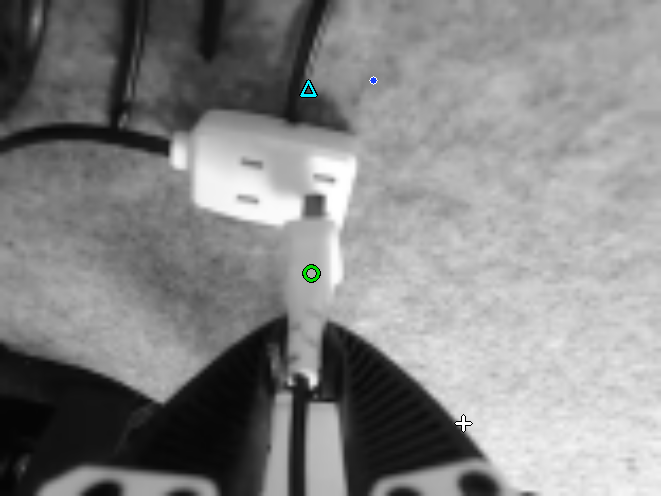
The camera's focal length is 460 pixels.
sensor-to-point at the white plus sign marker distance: 27.5 cm
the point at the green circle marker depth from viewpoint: 12.5 cm
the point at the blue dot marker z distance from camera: 13.7 cm
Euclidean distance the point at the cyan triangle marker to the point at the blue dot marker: 2.0 cm
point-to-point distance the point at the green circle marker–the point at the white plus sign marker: 19.4 cm
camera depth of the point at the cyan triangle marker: 14.0 cm
